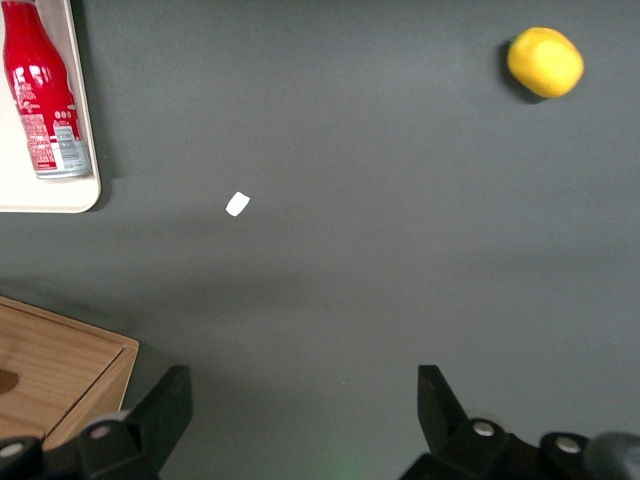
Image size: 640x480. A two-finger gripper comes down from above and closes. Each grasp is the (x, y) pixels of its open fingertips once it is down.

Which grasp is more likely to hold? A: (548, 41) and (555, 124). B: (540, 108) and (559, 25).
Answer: B

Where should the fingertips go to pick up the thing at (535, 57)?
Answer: [[515, 94], [562, 31]]

